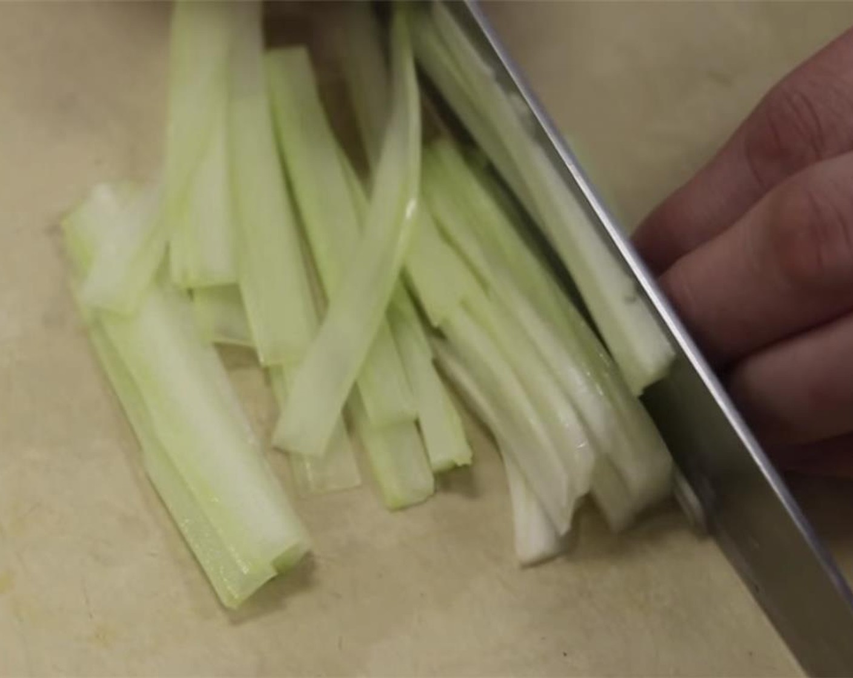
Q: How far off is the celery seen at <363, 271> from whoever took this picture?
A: 0.267 m
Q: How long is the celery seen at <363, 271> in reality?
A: 0.070 m
